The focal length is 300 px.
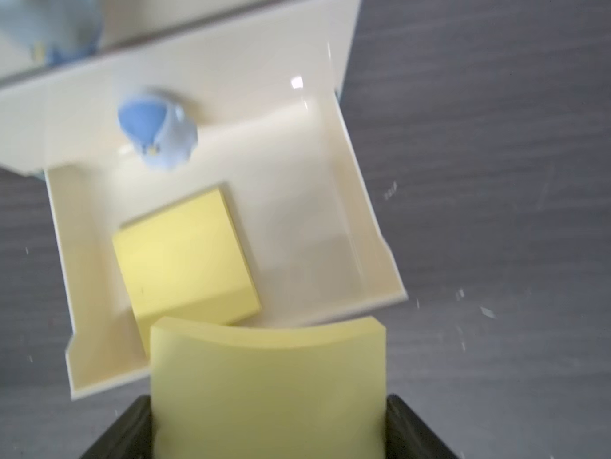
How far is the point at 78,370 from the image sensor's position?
13.7 cm

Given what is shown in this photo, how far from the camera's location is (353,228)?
19.4 cm

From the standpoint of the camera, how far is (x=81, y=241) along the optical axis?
6.50 inches

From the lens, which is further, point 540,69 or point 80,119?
point 540,69

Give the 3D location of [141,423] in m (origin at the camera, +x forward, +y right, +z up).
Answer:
(0.075, -0.044, -0.048)

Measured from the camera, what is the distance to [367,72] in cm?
21.5

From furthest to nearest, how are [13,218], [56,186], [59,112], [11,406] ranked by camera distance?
[13,218] → [11,406] → [56,186] → [59,112]

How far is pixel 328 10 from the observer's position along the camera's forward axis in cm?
10.8

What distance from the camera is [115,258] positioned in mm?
184

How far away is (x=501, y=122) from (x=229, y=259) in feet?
0.628

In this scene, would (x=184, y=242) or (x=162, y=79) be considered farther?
(x=184, y=242)

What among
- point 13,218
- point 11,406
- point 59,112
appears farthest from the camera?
point 13,218

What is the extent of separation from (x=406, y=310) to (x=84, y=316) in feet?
0.613

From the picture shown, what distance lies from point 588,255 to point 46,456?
35.8cm

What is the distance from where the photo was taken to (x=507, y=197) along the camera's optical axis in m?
0.200

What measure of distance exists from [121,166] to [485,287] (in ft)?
0.814

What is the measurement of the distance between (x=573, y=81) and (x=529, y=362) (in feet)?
0.548

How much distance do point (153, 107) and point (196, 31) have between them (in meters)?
0.031

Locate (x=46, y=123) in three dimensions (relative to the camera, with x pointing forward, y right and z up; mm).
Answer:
(116, -109, 42)

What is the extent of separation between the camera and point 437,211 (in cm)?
19.9

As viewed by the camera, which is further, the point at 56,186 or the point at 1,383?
the point at 1,383

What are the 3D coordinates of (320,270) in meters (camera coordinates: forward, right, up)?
(0.193, 0.009, -0.025)

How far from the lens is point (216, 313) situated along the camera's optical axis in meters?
0.164
